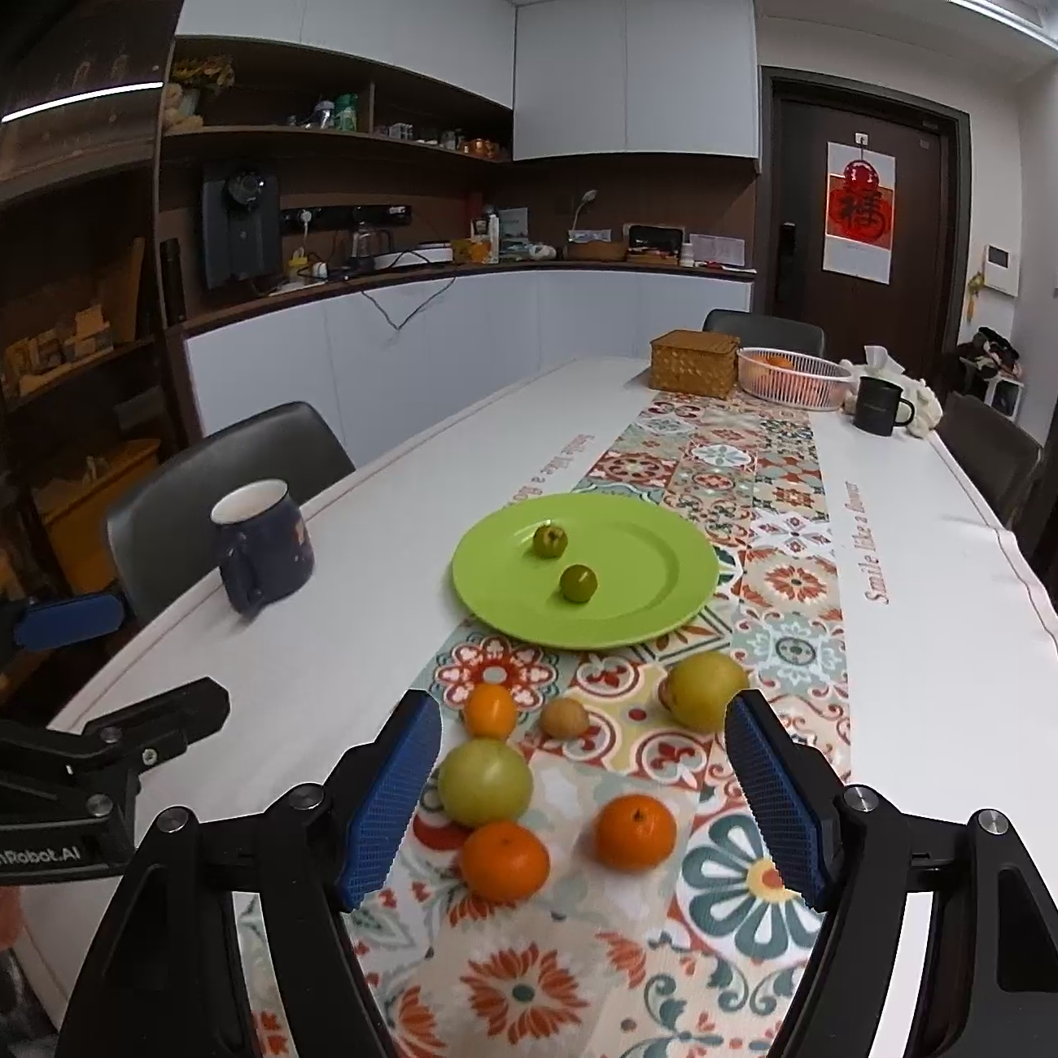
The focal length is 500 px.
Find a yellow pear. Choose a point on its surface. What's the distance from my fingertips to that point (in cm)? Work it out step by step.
Where the fingertips would meet: at (587, 698), depth ≈ 12.9 cm
Yellow pear: at (701, 692), depth ≈ 26.8 cm
Forward = object depth - fingertip depth = 26.8 - 12.9 = 13.9 cm
Right of the fingertips ≈ 6.5 cm
Down from the fingertips ≈ 3.7 cm
Straight-line distance = sqrt(forward^2 + right^2 + down^2) = sqrt(13.9^2 + 6.5^2 + 3.7^2) = 15.8 cm
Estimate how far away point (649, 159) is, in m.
1.555
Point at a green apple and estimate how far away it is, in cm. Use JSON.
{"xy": [484, 782], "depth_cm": 22.0}
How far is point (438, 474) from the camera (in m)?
0.603
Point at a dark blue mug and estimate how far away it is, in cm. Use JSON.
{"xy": [260, 553], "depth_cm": 35.7}
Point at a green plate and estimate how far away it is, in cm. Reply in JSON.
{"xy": [656, 593], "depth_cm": 39.5}
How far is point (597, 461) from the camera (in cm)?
62.7
